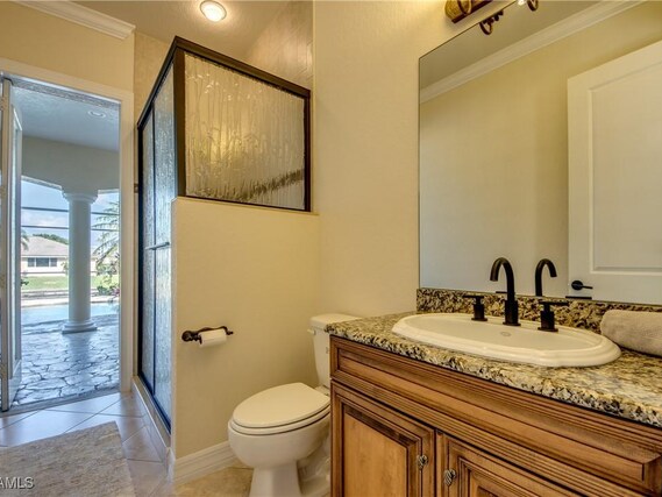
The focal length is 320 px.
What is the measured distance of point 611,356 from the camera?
715mm

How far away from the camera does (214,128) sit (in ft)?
5.71

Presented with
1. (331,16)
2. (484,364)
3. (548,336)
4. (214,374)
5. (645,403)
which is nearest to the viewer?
(645,403)

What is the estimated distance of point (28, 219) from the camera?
5.13 m

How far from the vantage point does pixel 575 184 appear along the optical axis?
3.44 ft

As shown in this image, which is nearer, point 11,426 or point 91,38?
point 11,426

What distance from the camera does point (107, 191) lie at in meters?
4.83

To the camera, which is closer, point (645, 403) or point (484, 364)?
point (645, 403)

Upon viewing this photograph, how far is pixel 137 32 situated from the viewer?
2.64 meters

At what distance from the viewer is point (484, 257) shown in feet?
4.14

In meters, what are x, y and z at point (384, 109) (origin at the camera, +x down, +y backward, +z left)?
(-0.70, -1.62, -0.27)

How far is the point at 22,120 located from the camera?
3768mm

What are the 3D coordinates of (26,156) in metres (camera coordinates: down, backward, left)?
(-1.25, -4.32, 4.15)

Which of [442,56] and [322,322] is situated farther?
[322,322]

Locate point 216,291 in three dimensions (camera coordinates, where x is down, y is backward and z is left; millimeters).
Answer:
(220, -1640, 584)

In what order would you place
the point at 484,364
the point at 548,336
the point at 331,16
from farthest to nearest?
the point at 331,16 → the point at 548,336 → the point at 484,364

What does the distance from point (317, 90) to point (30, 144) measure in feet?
15.2

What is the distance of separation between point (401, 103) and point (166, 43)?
243 centimetres

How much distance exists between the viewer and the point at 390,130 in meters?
1.59

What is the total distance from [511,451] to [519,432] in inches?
1.8

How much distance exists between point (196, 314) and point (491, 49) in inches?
67.3

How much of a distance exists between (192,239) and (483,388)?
1.35 metres

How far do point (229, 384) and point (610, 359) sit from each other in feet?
5.16
